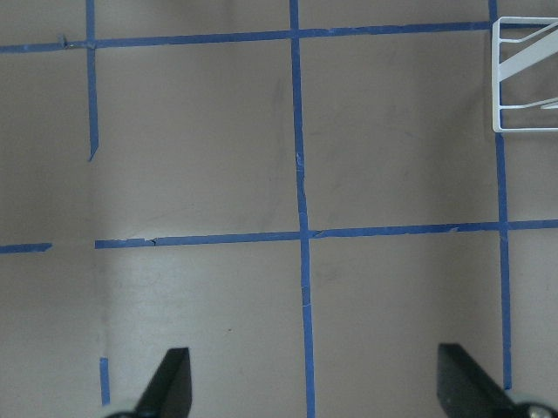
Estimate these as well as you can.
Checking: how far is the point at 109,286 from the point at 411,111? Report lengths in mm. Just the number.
416
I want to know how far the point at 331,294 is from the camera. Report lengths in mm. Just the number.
483
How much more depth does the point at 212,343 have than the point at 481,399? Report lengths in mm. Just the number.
374
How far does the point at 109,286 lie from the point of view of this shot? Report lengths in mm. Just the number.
485
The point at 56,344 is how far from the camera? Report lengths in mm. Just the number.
486
